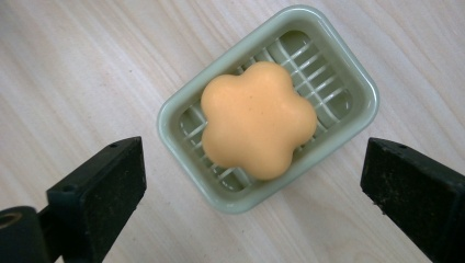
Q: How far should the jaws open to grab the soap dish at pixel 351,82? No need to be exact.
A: 0.08 m.
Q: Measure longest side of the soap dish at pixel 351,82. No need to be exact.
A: 0.12 m.
